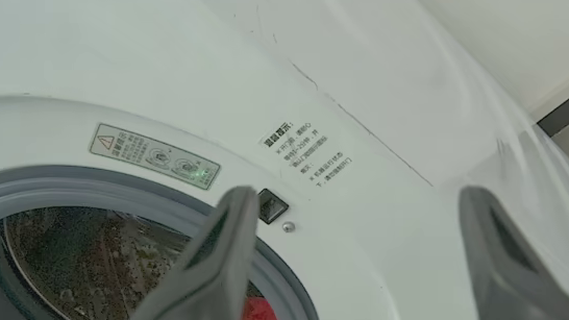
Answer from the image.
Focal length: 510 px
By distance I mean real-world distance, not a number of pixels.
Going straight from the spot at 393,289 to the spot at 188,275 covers 29.9 centimeters.
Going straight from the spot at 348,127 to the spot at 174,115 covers 10.2 centimeters.
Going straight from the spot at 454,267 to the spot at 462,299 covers 3.4 centimeters.
